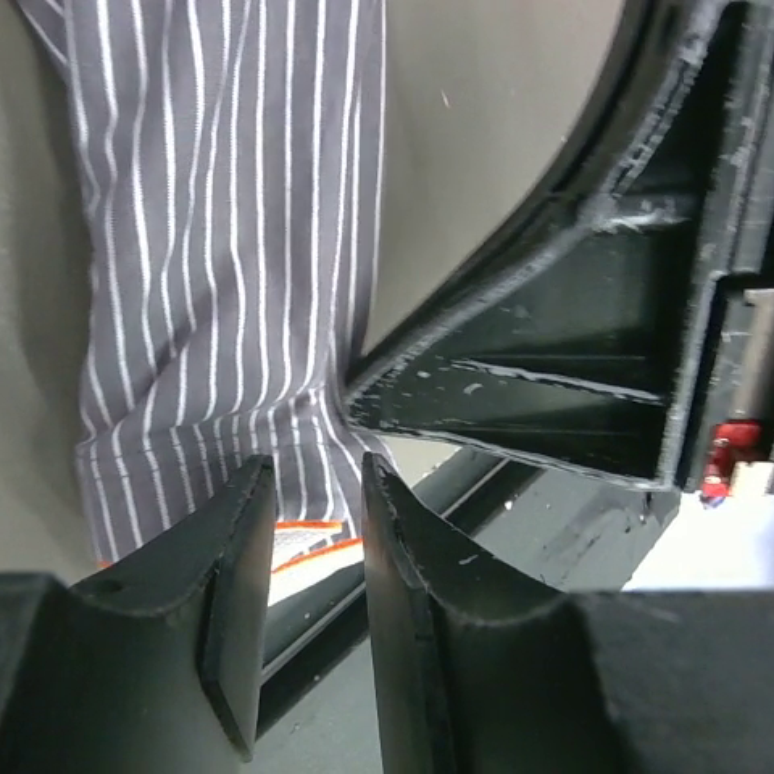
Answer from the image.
<question>fingertips to the striped cloth @ (226, 116), forward component along the approach axis only (cm)?</question>
<answer>5.4 centimeters</answer>
<question>Could you work out how far sideways the hand needs to shift to line up with the striped cloth @ (226, 116) (cm)?</question>
<answer>2.0 centimeters to the left</answer>
